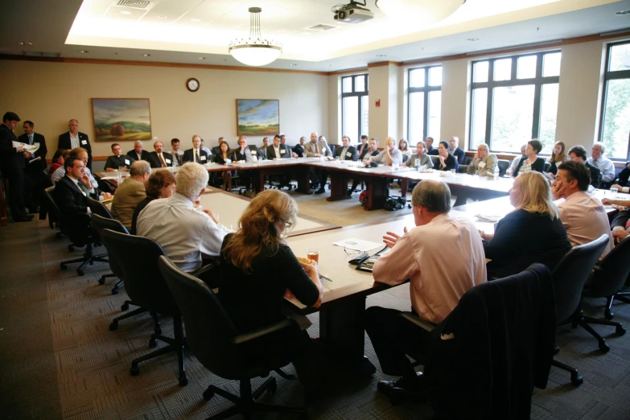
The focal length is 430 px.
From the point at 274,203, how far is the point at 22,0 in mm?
4291

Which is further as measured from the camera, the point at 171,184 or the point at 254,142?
the point at 254,142

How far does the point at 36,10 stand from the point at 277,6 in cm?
316

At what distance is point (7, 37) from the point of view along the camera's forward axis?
6.44 meters

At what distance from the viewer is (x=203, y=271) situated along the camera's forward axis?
8.04ft

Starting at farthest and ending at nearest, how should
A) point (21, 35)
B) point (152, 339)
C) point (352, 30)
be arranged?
1. point (352, 30)
2. point (21, 35)
3. point (152, 339)

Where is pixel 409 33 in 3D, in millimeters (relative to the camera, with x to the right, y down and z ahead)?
(1740, -3265, 7934)

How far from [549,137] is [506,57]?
6.11 feet

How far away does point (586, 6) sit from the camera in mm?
5395

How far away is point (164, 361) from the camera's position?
9.00ft

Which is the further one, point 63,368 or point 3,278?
point 3,278

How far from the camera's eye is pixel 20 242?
5.56 meters

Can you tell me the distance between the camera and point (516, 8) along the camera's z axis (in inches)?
248

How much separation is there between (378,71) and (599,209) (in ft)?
27.1

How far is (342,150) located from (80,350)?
830 cm

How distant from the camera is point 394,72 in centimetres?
1028

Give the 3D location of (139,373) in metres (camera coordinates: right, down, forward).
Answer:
(-1.06, 0.99, 2.60)

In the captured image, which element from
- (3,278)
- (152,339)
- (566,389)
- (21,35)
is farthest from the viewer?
(21,35)

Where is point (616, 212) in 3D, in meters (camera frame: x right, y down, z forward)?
(2.76, 0.02, 3.93)

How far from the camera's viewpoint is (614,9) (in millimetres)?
5402

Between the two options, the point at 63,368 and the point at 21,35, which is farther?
the point at 21,35

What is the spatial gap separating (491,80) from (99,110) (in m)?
8.29

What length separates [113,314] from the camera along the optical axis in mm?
3422
